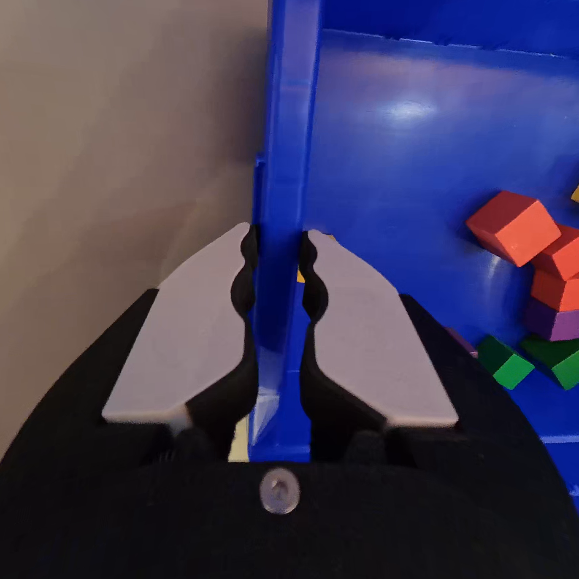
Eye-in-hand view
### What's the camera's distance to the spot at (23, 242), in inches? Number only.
6.4

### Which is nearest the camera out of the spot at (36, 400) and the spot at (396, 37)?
spot at (396, 37)

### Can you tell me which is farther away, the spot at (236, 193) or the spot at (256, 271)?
spot at (236, 193)

